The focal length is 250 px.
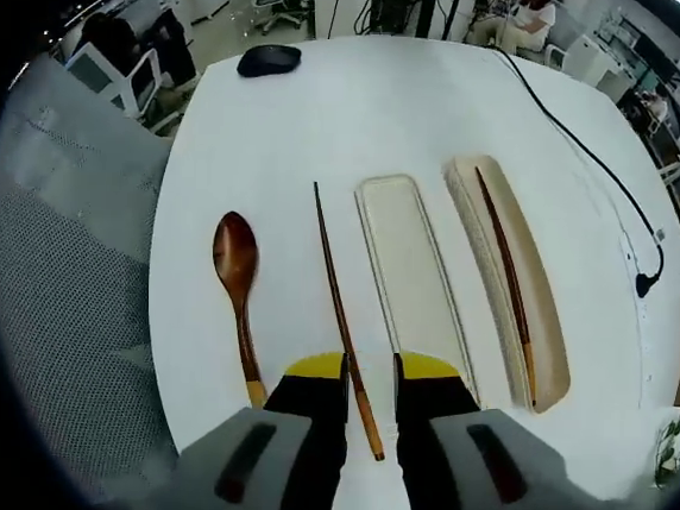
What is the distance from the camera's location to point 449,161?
0.23 m

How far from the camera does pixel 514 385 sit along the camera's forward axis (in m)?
0.15

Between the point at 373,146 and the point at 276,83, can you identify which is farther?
the point at 276,83

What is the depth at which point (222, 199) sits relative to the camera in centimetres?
21.9

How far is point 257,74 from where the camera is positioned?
0.929ft

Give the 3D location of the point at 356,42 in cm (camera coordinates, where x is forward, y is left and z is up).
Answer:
(31.6, -1.7, 36.3)

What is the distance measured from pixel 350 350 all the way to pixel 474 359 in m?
0.10

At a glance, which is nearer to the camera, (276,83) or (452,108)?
(452,108)

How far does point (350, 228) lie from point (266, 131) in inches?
5.94

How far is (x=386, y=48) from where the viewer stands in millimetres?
308

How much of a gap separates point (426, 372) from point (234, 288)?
0.15 m

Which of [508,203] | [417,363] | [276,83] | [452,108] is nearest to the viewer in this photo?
[417,363]

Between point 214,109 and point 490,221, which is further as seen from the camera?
point 214,109

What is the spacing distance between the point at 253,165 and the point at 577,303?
364 millimetres

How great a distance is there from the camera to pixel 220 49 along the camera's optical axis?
1737 mm

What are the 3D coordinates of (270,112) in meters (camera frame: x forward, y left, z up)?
(0.256, 0.087, 0.167)

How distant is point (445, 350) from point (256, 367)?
0.467ft

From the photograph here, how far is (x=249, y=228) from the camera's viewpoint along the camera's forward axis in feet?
0.63

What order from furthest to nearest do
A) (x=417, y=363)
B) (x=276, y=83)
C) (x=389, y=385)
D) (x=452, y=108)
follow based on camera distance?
(x=276, y=83)
(x=452, y=108)
(x=389, y=385)
(x=417, y=363)

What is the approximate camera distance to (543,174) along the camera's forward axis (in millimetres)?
220

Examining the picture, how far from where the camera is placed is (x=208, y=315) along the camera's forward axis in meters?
0.18

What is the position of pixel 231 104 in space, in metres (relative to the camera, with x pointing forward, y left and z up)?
(0.268, 0.151, 0.196)

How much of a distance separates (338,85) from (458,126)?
16.0cm
